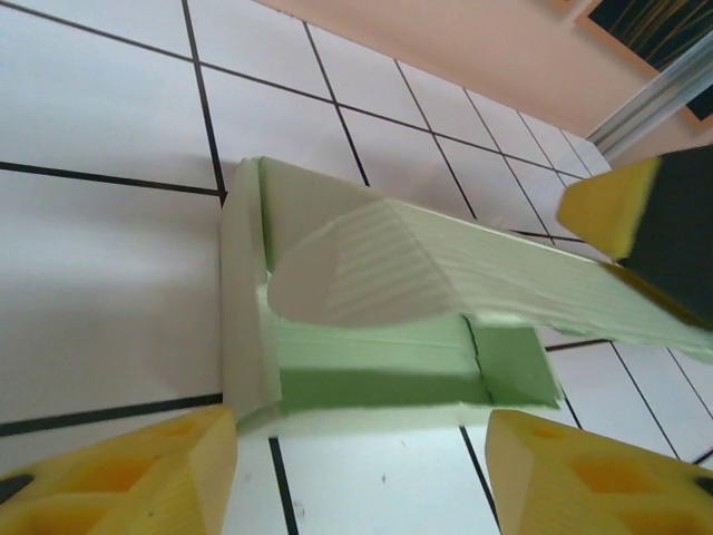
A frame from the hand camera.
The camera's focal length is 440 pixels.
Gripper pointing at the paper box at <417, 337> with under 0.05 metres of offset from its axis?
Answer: No.
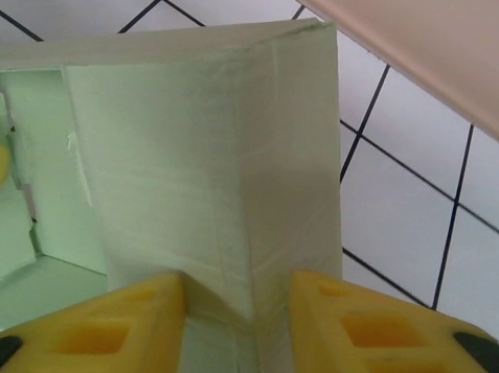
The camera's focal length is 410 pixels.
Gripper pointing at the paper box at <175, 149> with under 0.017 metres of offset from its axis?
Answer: No.
